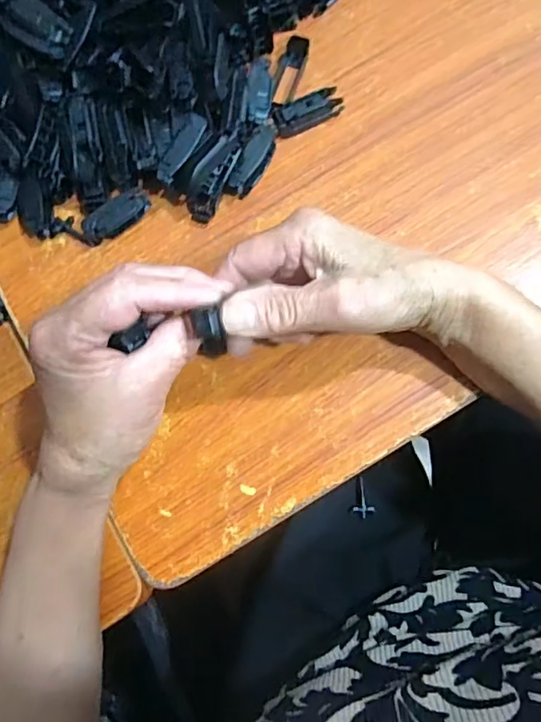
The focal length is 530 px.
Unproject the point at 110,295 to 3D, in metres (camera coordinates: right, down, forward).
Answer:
(-0.074, -0.030, 0.245)

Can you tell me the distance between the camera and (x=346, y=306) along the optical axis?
255 millimetres

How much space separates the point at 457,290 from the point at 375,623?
0.213 m

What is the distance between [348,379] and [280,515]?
3.69 inches

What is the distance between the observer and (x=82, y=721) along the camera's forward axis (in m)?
0.290

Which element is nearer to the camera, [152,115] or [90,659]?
[90,659]

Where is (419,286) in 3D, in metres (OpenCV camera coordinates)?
(0.075, -0.038, 0.268)

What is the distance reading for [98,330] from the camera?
25.1 centimetres

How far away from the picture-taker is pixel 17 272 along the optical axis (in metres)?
0.371

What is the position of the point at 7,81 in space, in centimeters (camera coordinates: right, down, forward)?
(-17.6, -18.7, 35.6)

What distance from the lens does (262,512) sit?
0.321 metres

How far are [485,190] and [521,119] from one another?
0.058 m

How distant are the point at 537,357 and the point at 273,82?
0.865 feet

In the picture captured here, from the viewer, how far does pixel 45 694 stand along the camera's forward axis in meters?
0.275

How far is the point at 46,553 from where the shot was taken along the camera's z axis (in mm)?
275

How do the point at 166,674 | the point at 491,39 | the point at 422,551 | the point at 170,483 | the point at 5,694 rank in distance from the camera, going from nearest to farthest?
the point at 5,694, the point at 170,483, the point at 491,39, the point at 422,551, the point at 166,674

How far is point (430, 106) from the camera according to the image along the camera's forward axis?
1.203ft

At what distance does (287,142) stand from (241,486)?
0.776 feet

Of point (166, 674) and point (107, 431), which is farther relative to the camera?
point (166, 674)

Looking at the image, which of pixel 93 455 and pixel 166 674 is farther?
pixel 166 674

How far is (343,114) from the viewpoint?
370mm

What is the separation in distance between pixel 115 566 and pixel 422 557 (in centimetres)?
23.6

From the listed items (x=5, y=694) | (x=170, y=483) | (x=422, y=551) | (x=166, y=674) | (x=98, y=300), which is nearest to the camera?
(x=98, y=300)
